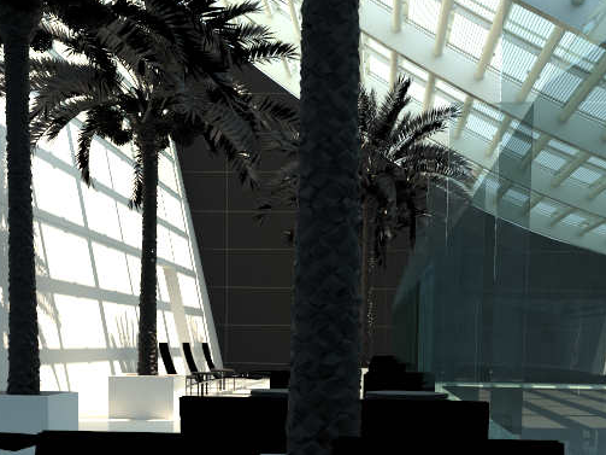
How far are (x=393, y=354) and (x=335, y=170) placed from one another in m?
25.1

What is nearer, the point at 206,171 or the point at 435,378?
the point at 435,378

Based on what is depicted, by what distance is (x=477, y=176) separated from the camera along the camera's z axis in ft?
22.0

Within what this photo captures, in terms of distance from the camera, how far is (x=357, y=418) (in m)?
4.32

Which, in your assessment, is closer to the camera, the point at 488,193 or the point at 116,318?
the point at 488,193

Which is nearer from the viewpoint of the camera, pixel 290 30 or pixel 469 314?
pixel 469 314

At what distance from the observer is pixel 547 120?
12.7 ft

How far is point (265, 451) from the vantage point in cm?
553

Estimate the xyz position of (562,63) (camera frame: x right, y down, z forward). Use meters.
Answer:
(0.91, -0.56, 3.90)

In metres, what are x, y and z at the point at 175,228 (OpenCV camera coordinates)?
(-3.76, 0.07, 31.72)

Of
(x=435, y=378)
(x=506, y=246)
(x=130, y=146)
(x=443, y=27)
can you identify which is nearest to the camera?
(x=506, y=246)

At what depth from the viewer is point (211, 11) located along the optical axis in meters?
11.5

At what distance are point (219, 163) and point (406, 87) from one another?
13.6 meters

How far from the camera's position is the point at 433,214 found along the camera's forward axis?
31.3 feet

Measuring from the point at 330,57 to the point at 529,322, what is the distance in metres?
1.39

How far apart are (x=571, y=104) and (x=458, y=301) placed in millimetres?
2899

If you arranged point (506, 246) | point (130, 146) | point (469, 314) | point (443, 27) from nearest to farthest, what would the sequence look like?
point (506, 246), point (469, 314), point (443, 27), point (130, 146)

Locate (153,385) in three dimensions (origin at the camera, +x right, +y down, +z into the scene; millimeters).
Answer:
(-2246, 2334, 15669)

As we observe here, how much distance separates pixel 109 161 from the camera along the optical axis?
2484 centimetres

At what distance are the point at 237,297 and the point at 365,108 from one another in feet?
45.0

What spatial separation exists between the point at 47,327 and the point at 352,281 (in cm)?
1346

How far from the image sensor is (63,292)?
1844 centimetres

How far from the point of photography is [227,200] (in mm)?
35373
